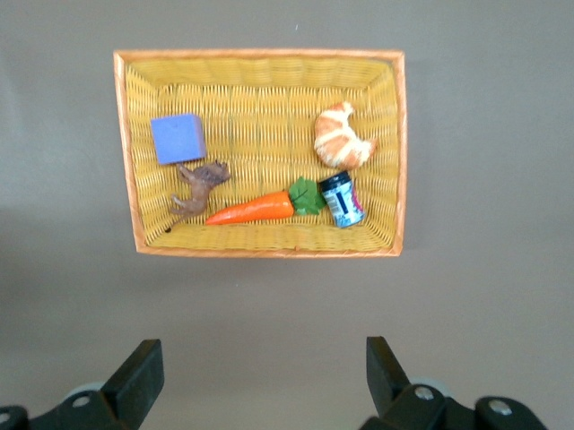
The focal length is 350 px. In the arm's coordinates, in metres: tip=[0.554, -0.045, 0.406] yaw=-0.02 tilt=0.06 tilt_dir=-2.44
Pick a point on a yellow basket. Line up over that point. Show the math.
Yellow basket: pixel (257, 98)
Going straight down, the gripper lands at: (290, 218)
Offset right in the image ≈ -0.049 m
Offset up in the image ≈ 0.180 m
Image right, in the arm's axes = (cos(yaw), sin(yaw)) = (cos(-0.02), sin(-0.02)) = (1.000, -0.020)
Image up, in the arm's axes = (-sin(yaw), cos(yaw)) = (0.020, 1.000)
Move = offset right × image right + offset up × image up = -0.049 × (1.000, -0.020) + 0.180 × (0.020, 1.000) = (-0.045, 0.181) m
New position = tip + move = (0.554, -0.045) + (-0.045, 0.181) = (0.509, 0.136) m
Length of the move = √((-0.045)² + 0.181²) = 0.187 m
Lined up before moving (within 0.02 m)? 0.187 ≥ 0.02, so no
